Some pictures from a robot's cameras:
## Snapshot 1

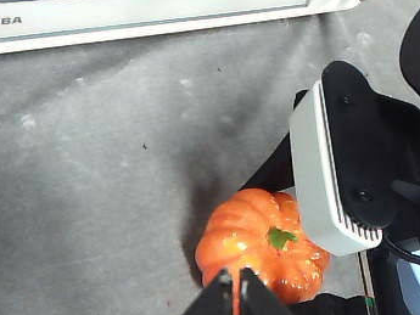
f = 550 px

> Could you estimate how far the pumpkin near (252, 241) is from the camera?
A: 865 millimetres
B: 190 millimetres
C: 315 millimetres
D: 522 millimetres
C
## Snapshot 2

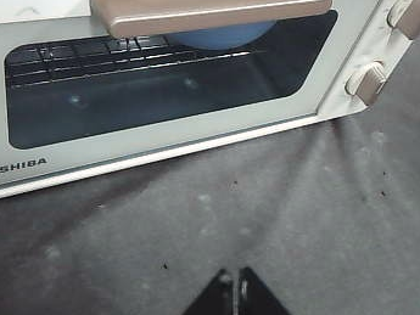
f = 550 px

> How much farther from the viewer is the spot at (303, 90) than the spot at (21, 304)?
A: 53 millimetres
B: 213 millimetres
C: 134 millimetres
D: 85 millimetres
D
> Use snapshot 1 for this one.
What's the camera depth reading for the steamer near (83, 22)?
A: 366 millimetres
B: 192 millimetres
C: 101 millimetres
A
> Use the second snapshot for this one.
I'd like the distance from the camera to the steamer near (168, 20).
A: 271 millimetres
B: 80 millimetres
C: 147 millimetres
A
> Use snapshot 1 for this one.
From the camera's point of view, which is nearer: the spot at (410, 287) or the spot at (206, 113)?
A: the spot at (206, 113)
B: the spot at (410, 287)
B
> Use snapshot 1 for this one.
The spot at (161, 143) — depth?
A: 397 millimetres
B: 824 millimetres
A
